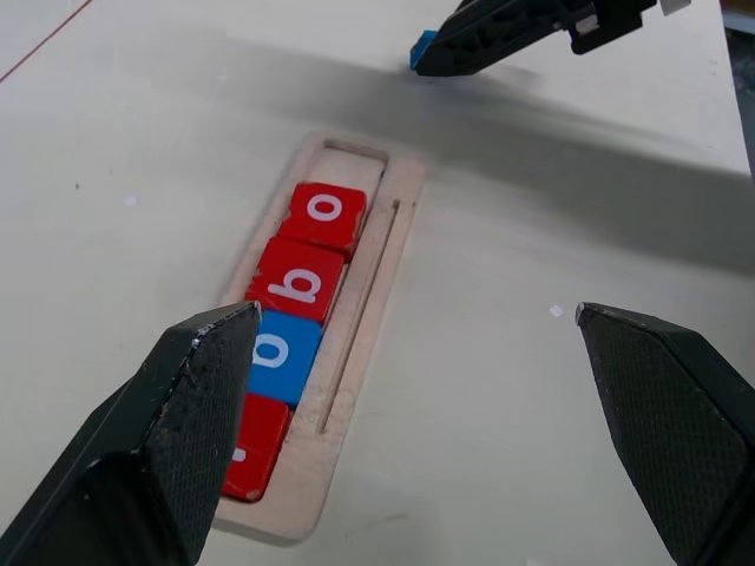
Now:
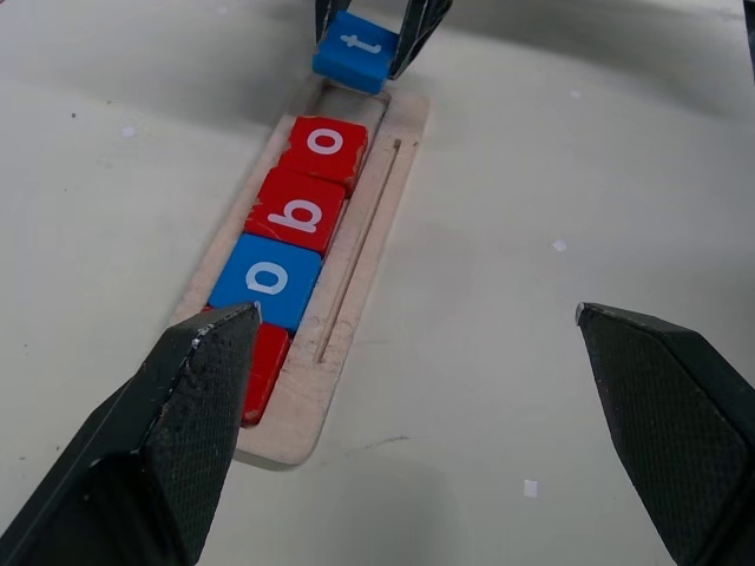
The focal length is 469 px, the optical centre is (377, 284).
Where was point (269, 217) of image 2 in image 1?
[269, 288]
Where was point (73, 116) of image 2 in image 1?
[84, 188]
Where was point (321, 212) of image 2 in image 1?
[320, 282]
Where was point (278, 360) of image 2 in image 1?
[279, 436]
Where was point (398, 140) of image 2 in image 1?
[396, 201]
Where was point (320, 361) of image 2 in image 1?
[322, 431]
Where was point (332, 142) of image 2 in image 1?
[331, 208]
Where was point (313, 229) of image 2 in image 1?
[312, 299]
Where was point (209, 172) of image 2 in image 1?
[212, 241]
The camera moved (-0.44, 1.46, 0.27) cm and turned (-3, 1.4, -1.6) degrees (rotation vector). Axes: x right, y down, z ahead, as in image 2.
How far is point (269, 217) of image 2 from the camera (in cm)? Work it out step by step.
Match in image 1: (269, 288)
Lens distortion: small
With the camera's turn undone = (269, 288) rotated by (3, -1.4, 1.6) degrees = (257, 260)
Shift in y = 260 − 217 = 43 px
Pixels from centre = 260 − 284 = -24 px
Depth = (focal length × move down − pixels from centre × move ahead) / shift = (469 × 1.46 − (-24) × 0.27) / 43 = (684.74 − (-6.48)) / 43 = 691.22 / 43 = 16.1 cm
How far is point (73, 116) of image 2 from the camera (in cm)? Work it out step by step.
Match in image 1: (84, 188)
Lens distortion: small
With the camera's turn undone = (84, 188) rotated by (3, -1.4, 1.6) degrees = (67, 152)
Shift in y = 152 − 116 = 36 px
Pixels from centre = 152 − 284 = -132 px
Depth = (focal length × move down − pixels from centre × move ahead) / shift = (469 × 1.46 − (-132) × 0.27) / 36 = (684.74 − (-35.64)) / 36 = 720.38 / 36 = 20.0 cm
